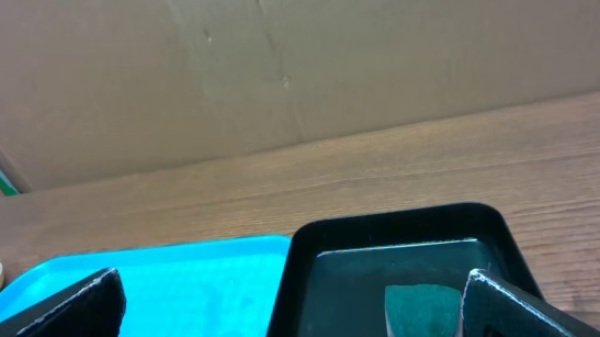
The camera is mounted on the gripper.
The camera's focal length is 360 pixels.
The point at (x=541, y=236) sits 0.324 metres from the camera.
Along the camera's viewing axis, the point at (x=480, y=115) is 0.560 metres out.
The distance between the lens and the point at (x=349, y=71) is 0.577 metres.
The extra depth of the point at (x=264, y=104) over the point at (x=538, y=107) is 0.101 metres.
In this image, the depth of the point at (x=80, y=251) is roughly 0.535 metres.
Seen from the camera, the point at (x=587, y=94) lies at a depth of 0.525 metres.
